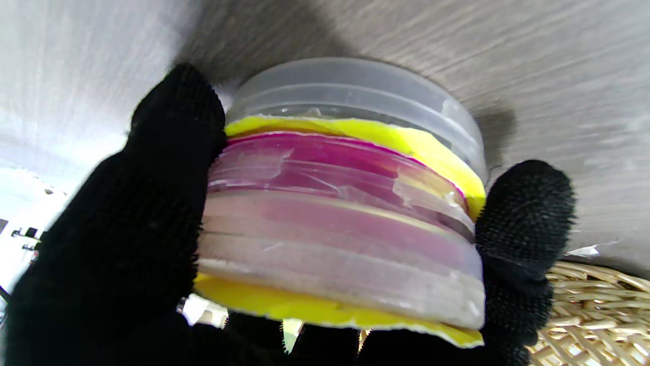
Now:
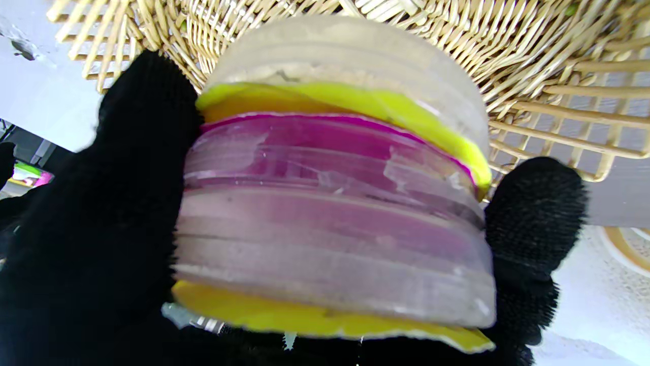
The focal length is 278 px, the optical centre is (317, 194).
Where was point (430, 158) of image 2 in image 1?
moved
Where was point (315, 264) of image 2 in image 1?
moved
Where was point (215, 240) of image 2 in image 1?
moved
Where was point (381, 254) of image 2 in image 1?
moved
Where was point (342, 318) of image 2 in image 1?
moved
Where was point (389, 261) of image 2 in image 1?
moved
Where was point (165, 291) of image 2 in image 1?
on the gripper
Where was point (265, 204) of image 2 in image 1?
moved
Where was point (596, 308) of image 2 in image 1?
out of view
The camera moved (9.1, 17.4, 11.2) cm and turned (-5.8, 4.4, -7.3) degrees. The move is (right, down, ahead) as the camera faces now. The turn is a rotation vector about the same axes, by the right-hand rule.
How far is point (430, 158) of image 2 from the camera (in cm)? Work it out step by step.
Match in image 1: it moved, so can't triangulate
Depth ~ 6.8 cm
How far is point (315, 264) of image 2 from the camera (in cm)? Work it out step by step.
Match in image 1: it moved, so can't triangulate
Depth ~ 5.6 cm
